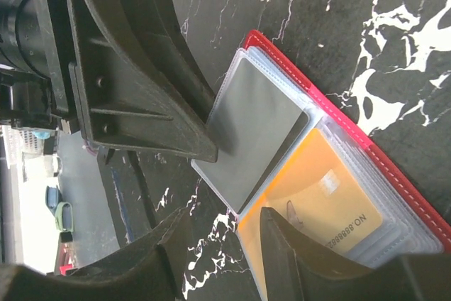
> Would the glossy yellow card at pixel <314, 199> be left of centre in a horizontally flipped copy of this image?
Yes.
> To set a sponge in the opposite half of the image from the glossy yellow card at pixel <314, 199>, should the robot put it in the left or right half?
Left.
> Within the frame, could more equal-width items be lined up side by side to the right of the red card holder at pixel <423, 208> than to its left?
No.
